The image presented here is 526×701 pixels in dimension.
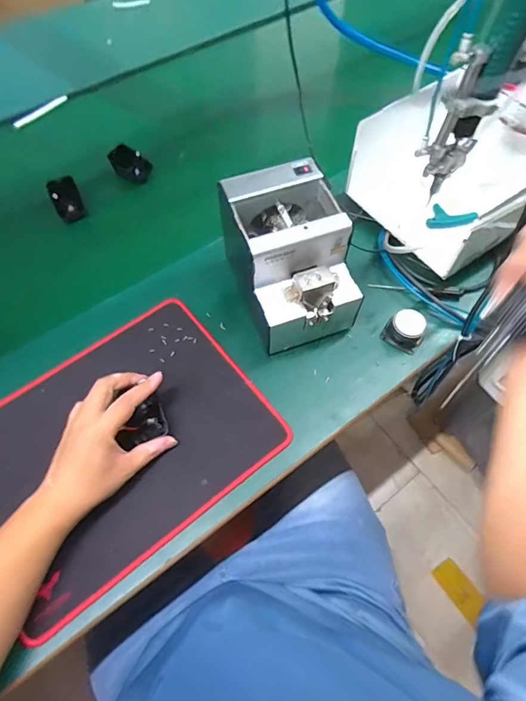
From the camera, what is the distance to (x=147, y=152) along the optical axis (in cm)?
73.3

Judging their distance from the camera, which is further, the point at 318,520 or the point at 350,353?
the point at 318,520

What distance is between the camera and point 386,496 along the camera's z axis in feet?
3.854

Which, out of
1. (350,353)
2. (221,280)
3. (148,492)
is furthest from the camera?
(221,280)

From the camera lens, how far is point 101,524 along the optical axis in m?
0.449

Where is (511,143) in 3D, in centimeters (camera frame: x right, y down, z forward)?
(36.6, -30.4, 60.9)

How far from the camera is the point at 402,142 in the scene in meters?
0.607

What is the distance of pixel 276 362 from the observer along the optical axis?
554 mm

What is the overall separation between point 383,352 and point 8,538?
47.1cm

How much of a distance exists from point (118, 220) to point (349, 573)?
690 millimetres

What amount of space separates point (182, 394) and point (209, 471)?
0.105 metres

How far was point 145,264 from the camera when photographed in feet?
2.823

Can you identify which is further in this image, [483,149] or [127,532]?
[483,149]

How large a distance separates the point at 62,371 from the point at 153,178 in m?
0.419

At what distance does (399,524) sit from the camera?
1145 mm

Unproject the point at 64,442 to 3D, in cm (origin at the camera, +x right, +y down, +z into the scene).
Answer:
(-21.3, 9.9, 44.4)

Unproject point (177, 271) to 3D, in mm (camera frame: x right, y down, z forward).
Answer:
(-134, -124, 649)

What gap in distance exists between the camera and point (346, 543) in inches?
23.00

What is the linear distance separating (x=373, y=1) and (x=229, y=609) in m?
1.378

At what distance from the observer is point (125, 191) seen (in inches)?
28.98

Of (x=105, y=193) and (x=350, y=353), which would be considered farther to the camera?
(x=105, y=193)

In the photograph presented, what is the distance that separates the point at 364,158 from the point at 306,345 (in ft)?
0.980

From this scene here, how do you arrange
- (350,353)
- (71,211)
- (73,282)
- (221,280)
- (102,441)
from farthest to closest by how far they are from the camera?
(73,282) > (71,211) > (221,280) > (350,353) > (102,441)
